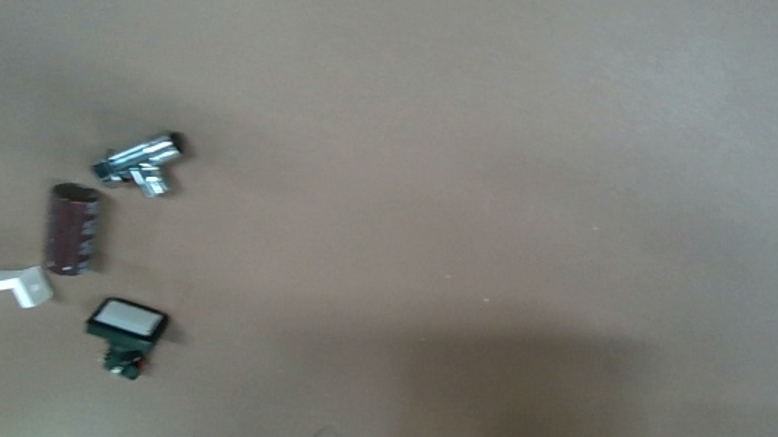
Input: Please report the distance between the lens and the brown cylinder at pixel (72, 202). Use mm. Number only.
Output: 385
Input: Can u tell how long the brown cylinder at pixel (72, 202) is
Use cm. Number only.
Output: 6.5
